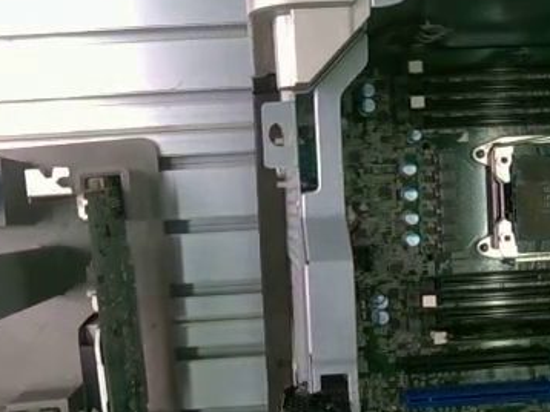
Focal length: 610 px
Q1. How far does pixel (x=151, y=40) lie from the point of view of this shot?
A1. about 0.38 metres

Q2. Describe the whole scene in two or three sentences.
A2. An open computer chassis fills the right side, with a green circuit board holding a processor socket, black slots, a blue slot and several small round capacitors. A grey metal wall of the case runs down the middle. To the left is a light, ridged metallic surface, with a narrow green circuit board in a grey holder at the lower left.

Q3. How far off is pixel (x=251, y=94) from whoever took this picture?
A3. about 0.38 metres

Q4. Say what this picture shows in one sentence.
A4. It shows an open computer case with a green circuit board on the right, next to a ridged metallic surface with another narrow green board on the left.

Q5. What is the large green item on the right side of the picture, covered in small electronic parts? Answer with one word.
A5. Motherboard

Q6. Is the point at (x=115, y=314) nearer to the point the photo was taken from than pixel (x=59, y=226)? Write 1 for yes and 0 for no.
A6. 1

